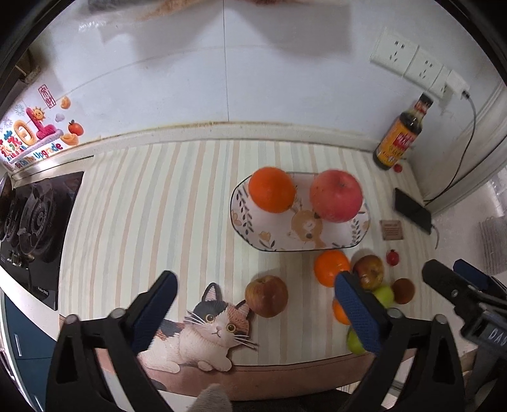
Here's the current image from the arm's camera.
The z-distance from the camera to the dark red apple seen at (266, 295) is 0.256m.
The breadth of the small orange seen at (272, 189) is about 0.070m.
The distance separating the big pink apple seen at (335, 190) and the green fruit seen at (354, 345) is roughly 0.265m.
